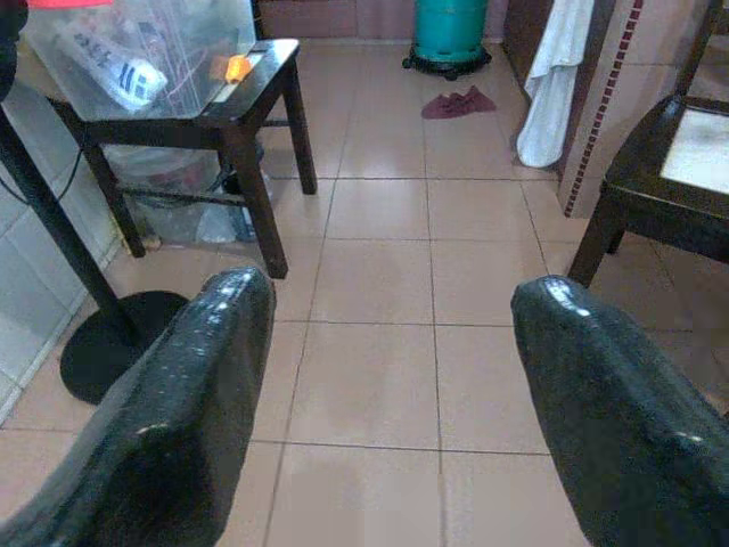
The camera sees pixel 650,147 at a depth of 0.703 metres.
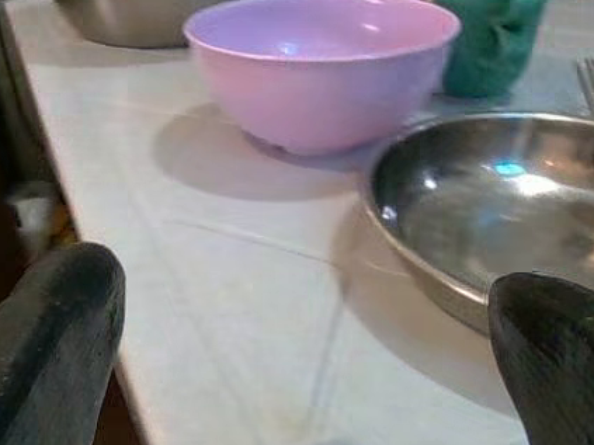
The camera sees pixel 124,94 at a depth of 0.399 metres.
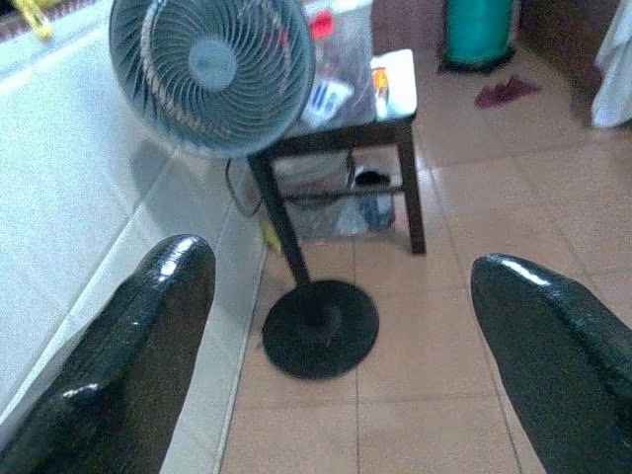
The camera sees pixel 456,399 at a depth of 0.806 metres.
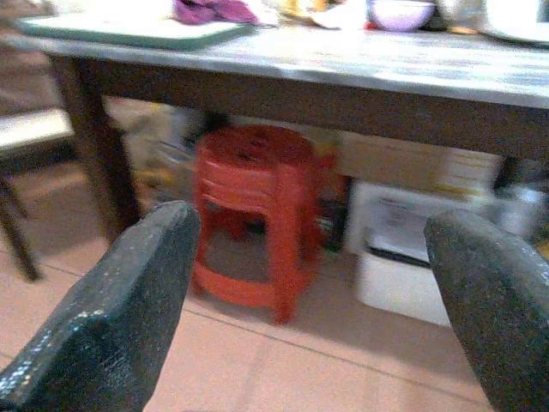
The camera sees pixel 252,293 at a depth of 0.867 metres.
